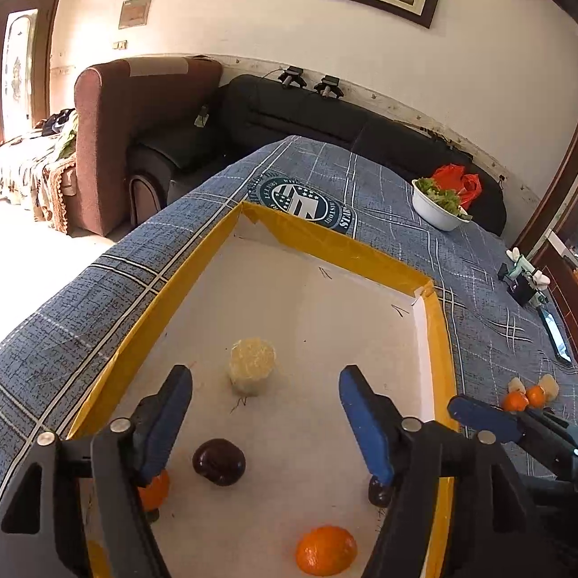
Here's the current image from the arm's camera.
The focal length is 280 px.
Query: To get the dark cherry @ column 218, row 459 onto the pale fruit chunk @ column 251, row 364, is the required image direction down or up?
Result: up
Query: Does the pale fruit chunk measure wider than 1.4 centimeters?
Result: Yes
